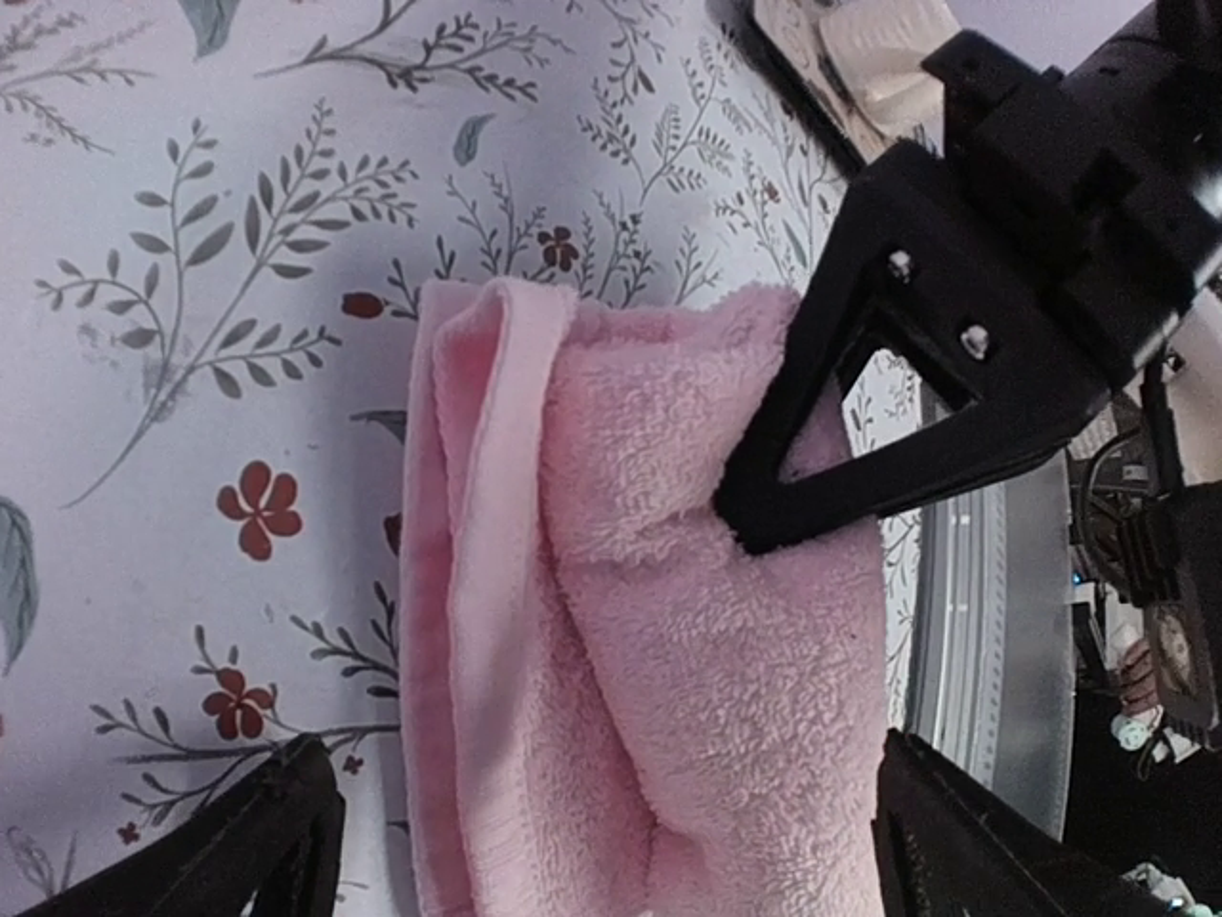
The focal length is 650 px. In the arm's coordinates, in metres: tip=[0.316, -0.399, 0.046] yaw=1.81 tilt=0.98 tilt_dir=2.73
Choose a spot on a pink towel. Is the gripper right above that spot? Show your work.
Pink towel: pixel (646, 705)
Spot straight below the gripper: (523, 757)
Offset right in the picture ≈ 0.017 m
Offset up in the picture ≈ 0.009 m
Picture right, in the arm's axes = (cos(yaw), sin(yaw)) = (cos(1.81), sin(1.81)) = (-0.237, 0.972)
Picture up, in the arm's axes = (-sin(yaw), cos(yaw)) = (-0.972, -0.237)
Move = offset right × picture right + offset up × picture up = 0.017 × (-0.237, 0.972) + 0.009 × (-0.972, -0.237) = (-0.013, 0.014) m
Target = tip + move = (0.316, -0.399) + (-0.013, 0.014) = (0.303, -0.385) m
Length of the move = √((-0.013)² + 0.014²) = 0.019 m
Lined up (within 0.02 m)? 0.019 < 0.02, so yes
